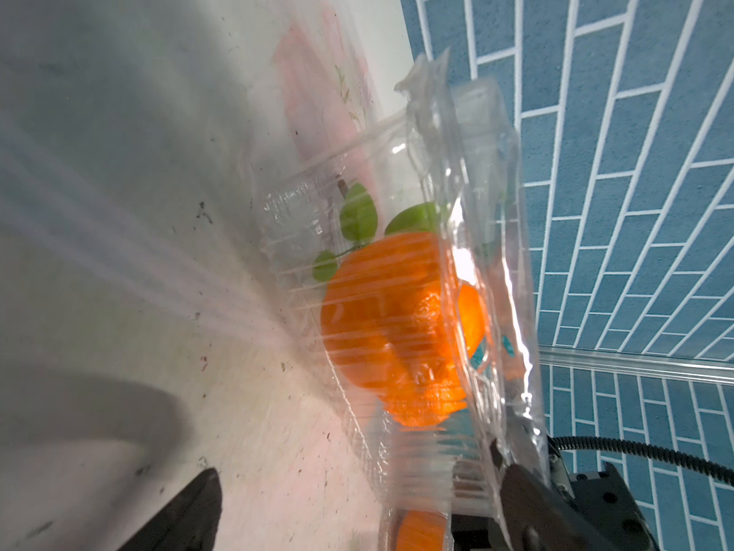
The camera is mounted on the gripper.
(1) What's the horizontal offset of the orange near column 422, row 529 from the tool tip in this view, in millimetres? Digits only. Positive means left.
Solution: -54
(2) Tool tip moves 50 millimeters along its heading. Still short of the orange near column 422, row 529 afterwards? True or false?
Solution: True
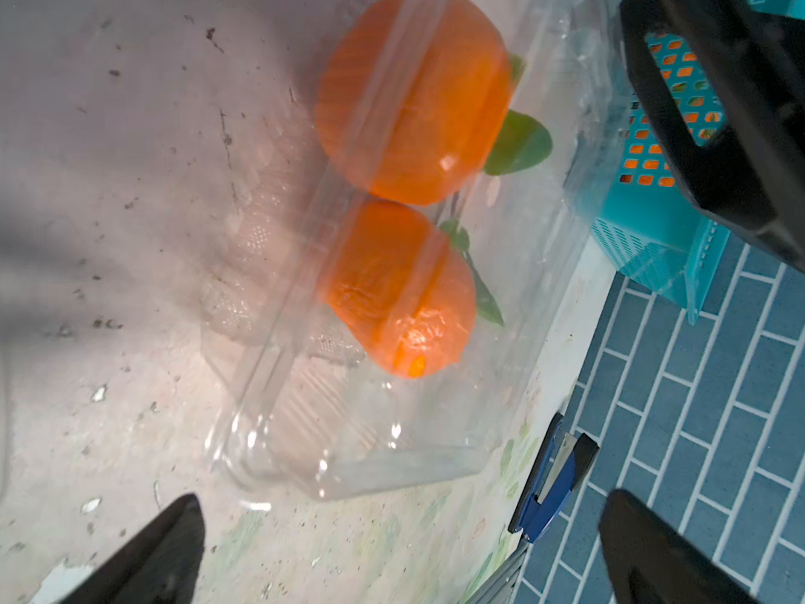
(3) What's the horizontal offset of the teal basket near column 655, row 211 from the tool tip in this view, in millimetres? Digits only. Use signs: + is left.
Solution: -176
(4) Tool tip moves 100 millimeters along its heading. Still short of the teal basket near column 655, row 211 afterwards? True or false?
Solution: True
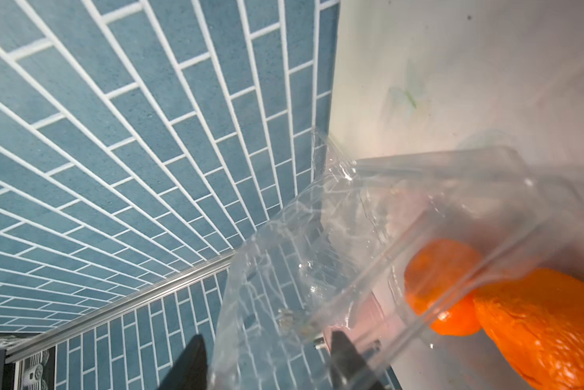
(5) What's the horizontal offset of the orange near column 562, row 333 from the tool tip in this view, in millimetres? Digits only. Positive means left.
Solution: -129
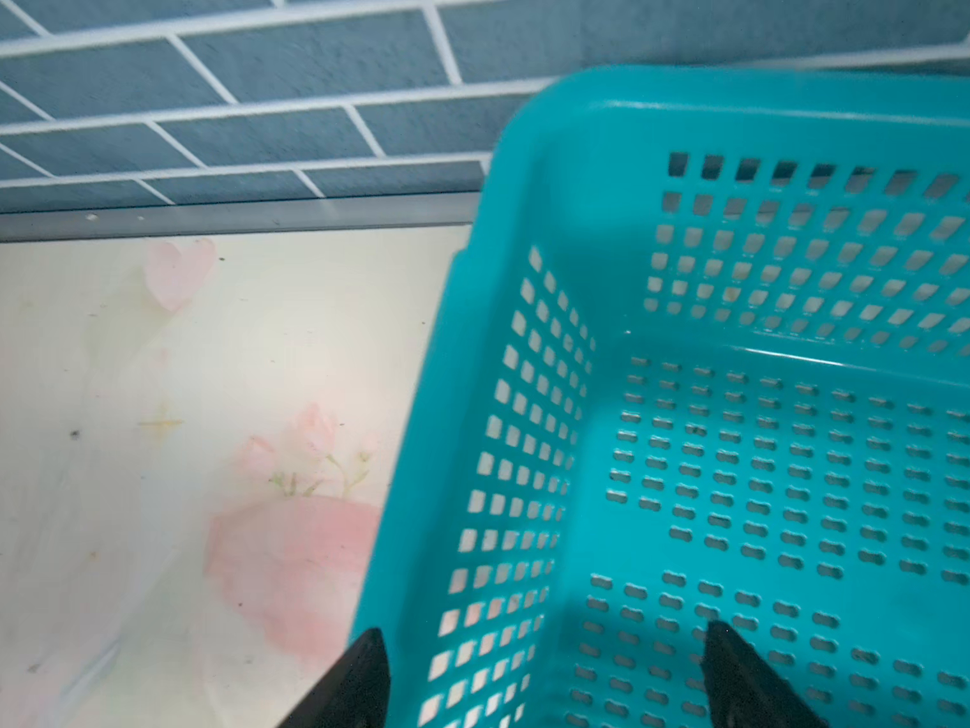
(6) What's the horizontal offset of the teal basket near column 778, row 405 from the tool tip in this view, in millimetres? Digits only. Count left as positive.
Solution: -112
